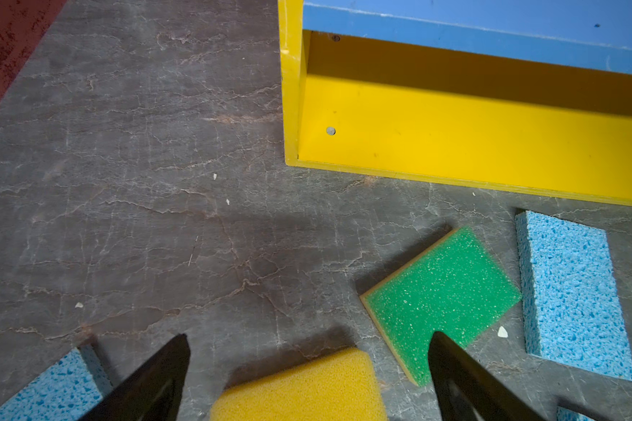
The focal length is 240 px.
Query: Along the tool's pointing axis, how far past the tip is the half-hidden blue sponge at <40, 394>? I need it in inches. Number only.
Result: 1.3
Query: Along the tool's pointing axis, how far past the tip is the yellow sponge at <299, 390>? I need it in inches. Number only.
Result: 1.3
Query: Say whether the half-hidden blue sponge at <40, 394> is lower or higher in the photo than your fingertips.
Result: lower
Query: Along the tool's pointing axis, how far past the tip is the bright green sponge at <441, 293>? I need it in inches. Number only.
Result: 3.3
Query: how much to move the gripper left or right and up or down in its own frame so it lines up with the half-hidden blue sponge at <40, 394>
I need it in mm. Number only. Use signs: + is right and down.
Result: [-178, 89]
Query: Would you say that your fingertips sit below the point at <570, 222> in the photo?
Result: yes
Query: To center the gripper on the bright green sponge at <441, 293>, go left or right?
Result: right
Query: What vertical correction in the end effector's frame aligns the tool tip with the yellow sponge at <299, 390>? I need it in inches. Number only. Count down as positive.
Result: 3.4
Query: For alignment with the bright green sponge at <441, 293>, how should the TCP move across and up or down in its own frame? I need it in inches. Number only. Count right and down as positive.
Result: [4.3, 2.3]
